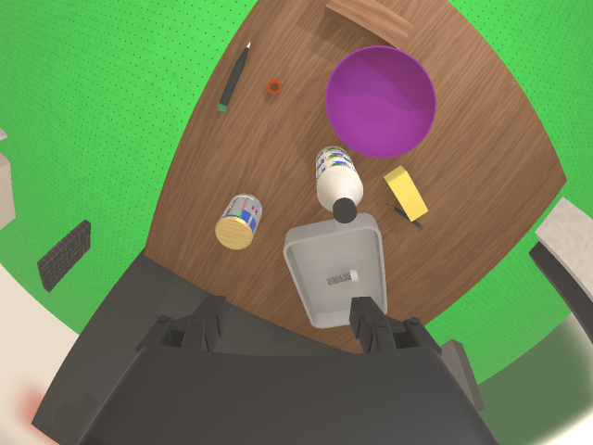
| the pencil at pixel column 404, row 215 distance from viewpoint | 0.531 m |
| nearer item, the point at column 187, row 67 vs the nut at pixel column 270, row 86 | the nut at pixel column 270, row 86 |
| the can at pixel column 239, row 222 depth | 0.445 m |
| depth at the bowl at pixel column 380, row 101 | 0.418 m |
